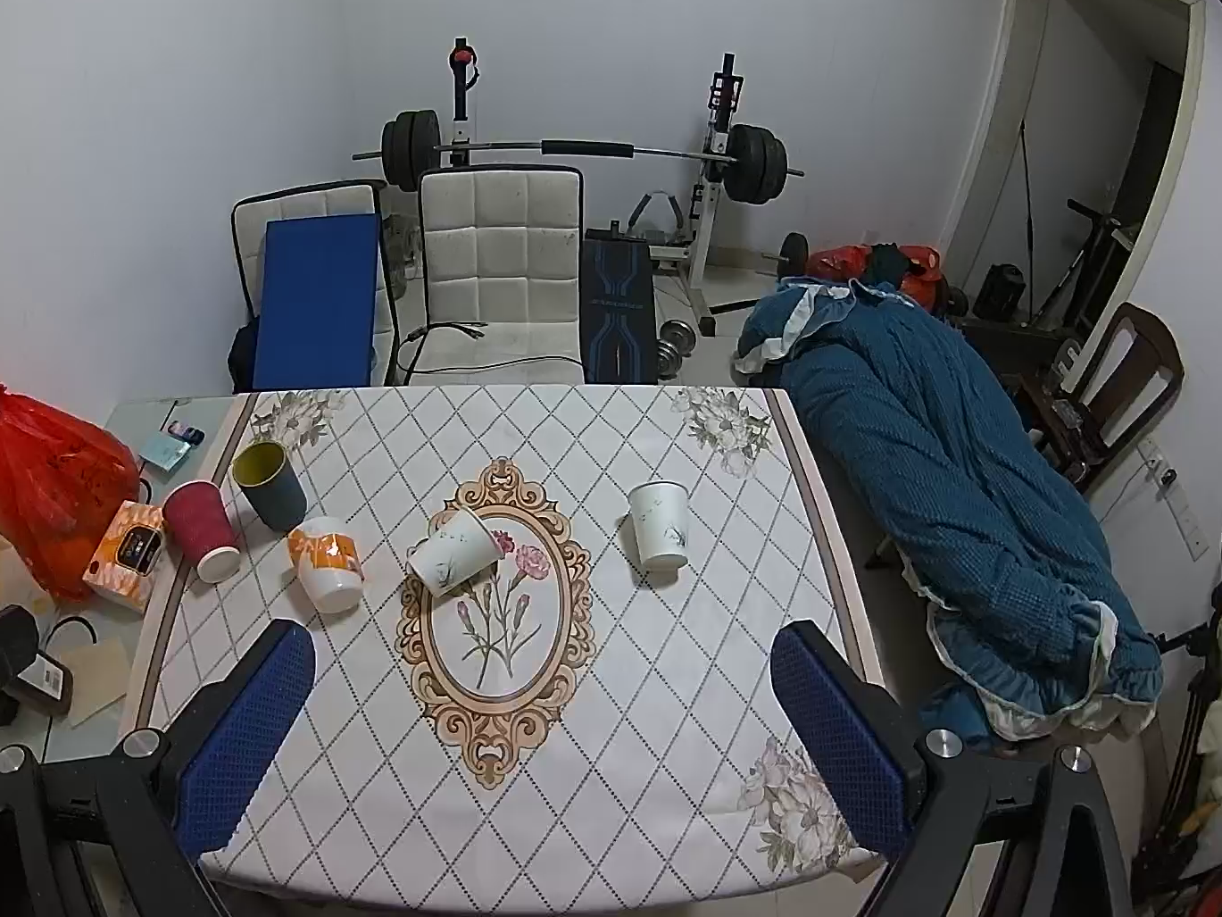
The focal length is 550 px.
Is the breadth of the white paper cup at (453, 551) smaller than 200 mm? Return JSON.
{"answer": true}
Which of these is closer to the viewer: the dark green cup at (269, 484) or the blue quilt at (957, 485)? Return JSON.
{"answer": "dark green cup"}
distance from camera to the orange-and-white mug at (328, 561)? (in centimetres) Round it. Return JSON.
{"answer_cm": 55}
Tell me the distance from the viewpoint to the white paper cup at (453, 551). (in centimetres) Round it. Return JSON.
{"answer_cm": 57}
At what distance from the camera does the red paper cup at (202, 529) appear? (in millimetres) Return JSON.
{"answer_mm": 568}
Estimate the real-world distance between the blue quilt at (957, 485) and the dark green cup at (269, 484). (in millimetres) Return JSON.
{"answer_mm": 1466}
